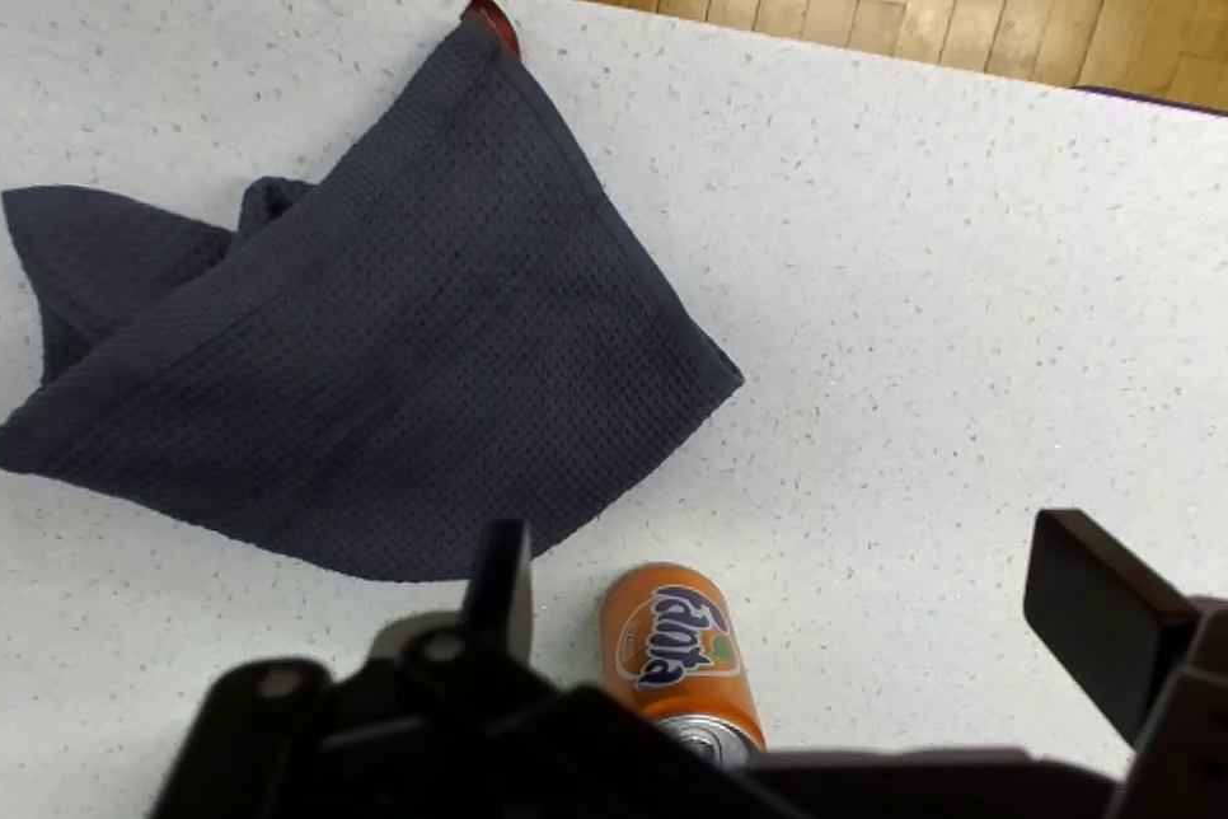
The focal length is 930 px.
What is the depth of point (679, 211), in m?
0.348
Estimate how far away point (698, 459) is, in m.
0.385
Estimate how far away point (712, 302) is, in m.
0.361
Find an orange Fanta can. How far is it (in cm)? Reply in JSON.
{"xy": [674, 663], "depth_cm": 34.0}
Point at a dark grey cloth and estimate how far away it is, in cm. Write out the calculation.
Location: (408, 364)
Endpoints: (13, 470), (631, 235)
Size in the image = sqrt((631 - 13)^2 + (470 - 235)^2) = 661 px
Real size ≈ 22.2 cm
Distance from the camera = focal length * real size / size in the image = 930 * 22.2 / 661 = 31.2 cm
